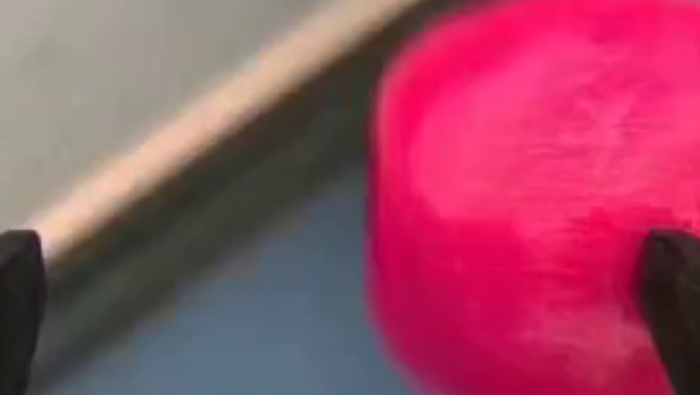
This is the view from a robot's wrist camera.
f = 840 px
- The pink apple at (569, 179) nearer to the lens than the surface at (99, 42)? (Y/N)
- Y
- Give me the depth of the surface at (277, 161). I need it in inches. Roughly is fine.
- 7 in
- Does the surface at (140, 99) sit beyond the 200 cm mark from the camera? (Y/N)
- N
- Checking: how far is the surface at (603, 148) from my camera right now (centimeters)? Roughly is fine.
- 12 cm
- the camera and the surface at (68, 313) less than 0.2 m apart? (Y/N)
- Y
